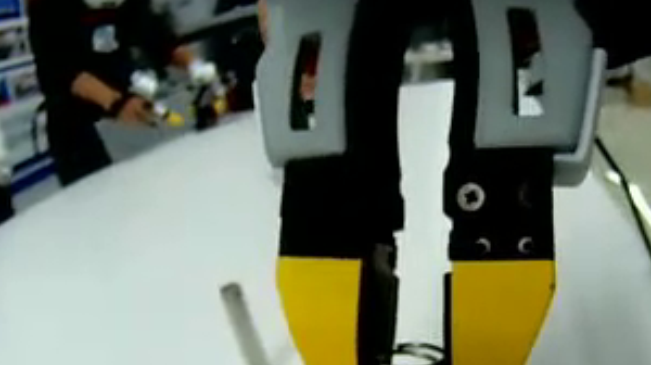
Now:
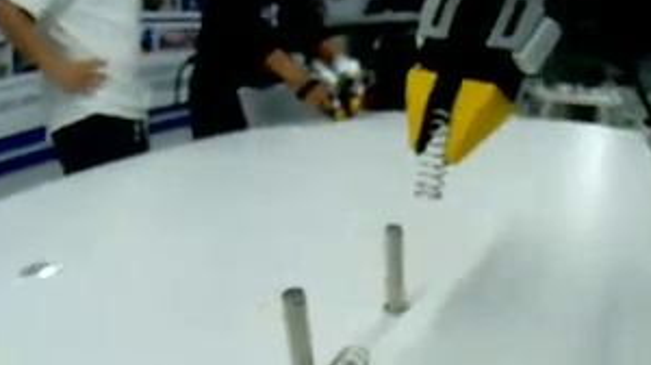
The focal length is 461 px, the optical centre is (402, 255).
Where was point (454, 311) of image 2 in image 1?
hidden
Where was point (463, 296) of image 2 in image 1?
hidden
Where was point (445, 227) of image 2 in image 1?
hidden
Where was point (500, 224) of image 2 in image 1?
hidden
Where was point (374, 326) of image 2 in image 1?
out of view
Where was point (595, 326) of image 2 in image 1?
hidden
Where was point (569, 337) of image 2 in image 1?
out of view
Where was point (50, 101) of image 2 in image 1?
out of view
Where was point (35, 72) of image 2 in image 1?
out of view
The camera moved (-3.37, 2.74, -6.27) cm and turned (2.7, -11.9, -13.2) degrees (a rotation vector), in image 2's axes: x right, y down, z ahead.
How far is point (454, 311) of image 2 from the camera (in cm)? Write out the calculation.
In image 1: hidden, so can't triangulate
Estimated depth ~ 30.5 cm
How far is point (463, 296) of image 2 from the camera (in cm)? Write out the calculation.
In image 1: hidden, so can't triangulate
Estimated depth ~ 32.5 cm
